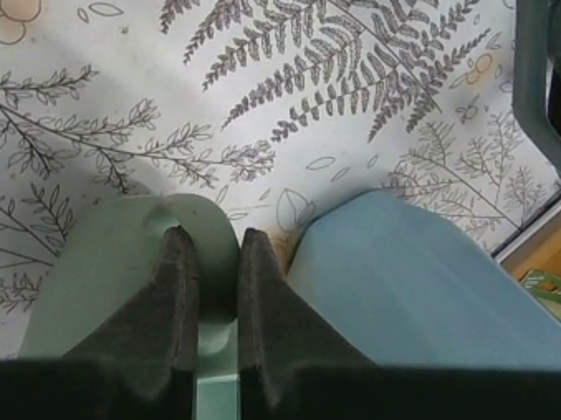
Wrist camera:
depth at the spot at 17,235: 19.8 cm
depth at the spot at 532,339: 21.0 cm
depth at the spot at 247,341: 8.8 cm
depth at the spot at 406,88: 24.4 cm
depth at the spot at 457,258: 23.5 cm
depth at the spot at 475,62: 25.4 cm
